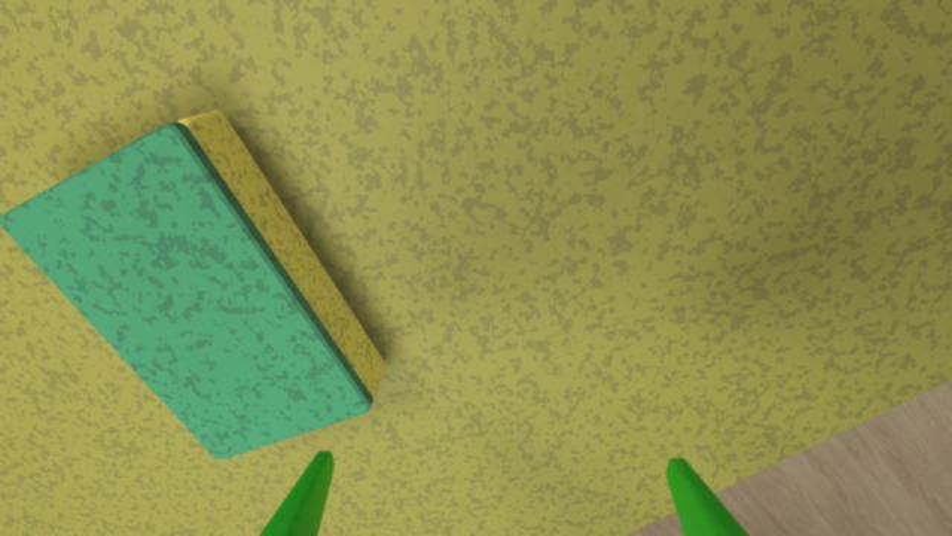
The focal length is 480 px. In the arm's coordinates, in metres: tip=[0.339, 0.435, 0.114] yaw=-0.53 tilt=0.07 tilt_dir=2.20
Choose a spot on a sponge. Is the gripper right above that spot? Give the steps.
Sponge: pixel (204, 286)
Going straight down, the gripper lands at: (503, 342)
Error right in the image ≈ -0.095 m
Error up in the image ≈ 0.033 m
Image right, in the arm's axes = (cos(yaw), sin(yaw)) = (cos(-0.53), sin(-0.53)) = (0.863, -0.506)
Image up, in the arm's axes = (-sin(yaw), cos(yaw)) = (0.506, 0.863)
Move = error right × image right + error up × image up = -0.095 × (0.863, -0.506) + 0.033 × (0.506, 0.863) = (-0.065, 0.077) m
Target = tip + move = (0.339, 0.435) + (-0.065, 0.077) = (0.274, 0.512) m
Length of the move = √((-0.065)² + 0.077²) = 0.101 m
Lined up (within 0.02 m)? 0.101 ≥ 0.02, so no
